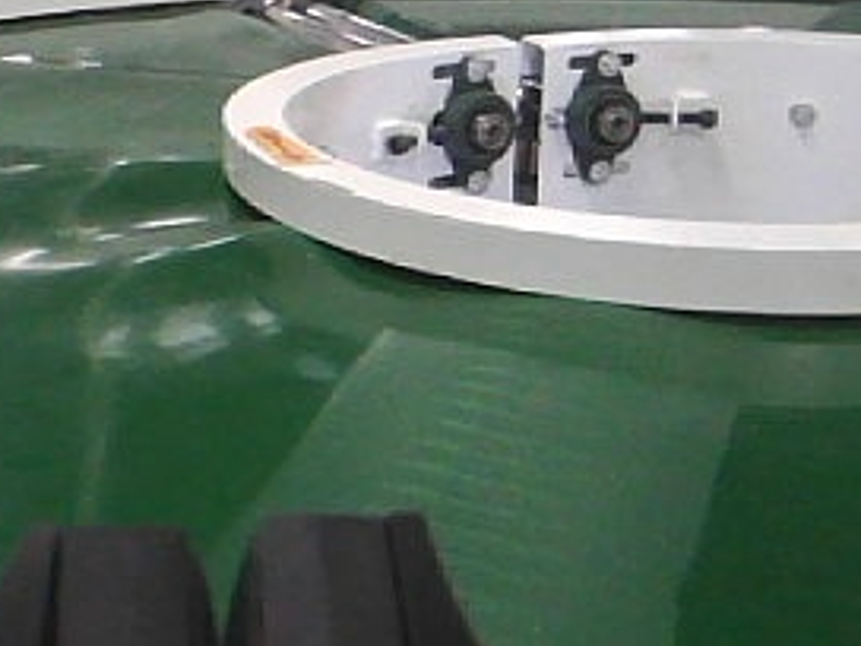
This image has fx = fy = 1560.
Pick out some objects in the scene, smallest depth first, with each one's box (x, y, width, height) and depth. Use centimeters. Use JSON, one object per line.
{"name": "black valve", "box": [427, 57, 92, 133], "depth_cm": 116.2}
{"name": "black valve", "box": [563, 51, 86, 129], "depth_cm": 120.0}

